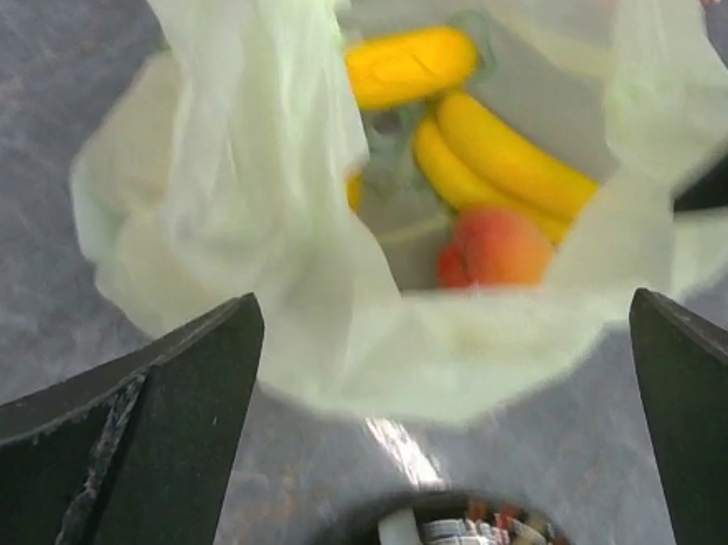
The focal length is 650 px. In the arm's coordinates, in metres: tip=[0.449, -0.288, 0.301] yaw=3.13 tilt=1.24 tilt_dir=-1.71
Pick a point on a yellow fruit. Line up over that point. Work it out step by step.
Yellow fruit: at (403, 68)
Spot straight below the gripper: (300, 402)
Error right in the image ~ 0.046 m
Error up in the image ~ 0.214 m
Image right, in the arm's axes = (cos(yaw), sin(yaw)) = (cos(3.13), sin(3.13)) = (-1.000, 0.012)
Image up, in the arm's axes = (-sin(yaw), cos(yaw)) = (-0.012, -1.000)
Move = error right * image right + error up * image up = 0.046 * (-1.000, 0.012) + 0.214 * (-0.012, -1.000) = (-0.049, -0.213) m
New position = tip + move = (0.449, -0.288) + (-0.049, -0.213) = (0.400, -0.501) m
Distance to move = sqrt((-0.049)**2 + (-0.213)**2) = 0.219 m
Lined up before the move (within 0.02 m)? 0.219 >= 0.02, so no
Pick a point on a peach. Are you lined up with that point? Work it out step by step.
Peach: at (499, 246)
Spot straight below the gripper: (300, 402)
Error right in the image ~ 0.106 m
Error up in the image ~ 0.090 m
Image right, in the arm's axes = (cos(yaw), sin(yaw)) = (cos(3.13), sin(3.13)) = (-1.000, 0.012)
Image up, in the arm's axes = (-sin(yaw), cos(yaw)) = (-0.012, -1.000)
Move = error right * image right + error up * image up = 0.106 * (-1.000, 0.012) + 0.090 * (-0.012, -1.000) = (-0.107, -0.089) m
New position = tip + move = (0.449, -0.288) + (-0.107, -0.089) = (0.342, -0.377) m
Distance to move = sqrt((-0.107)**2 + (-0.089)**2) = 0.139 m
Lined up (within 0.02 m)? 0.139 >= 0.02, so no
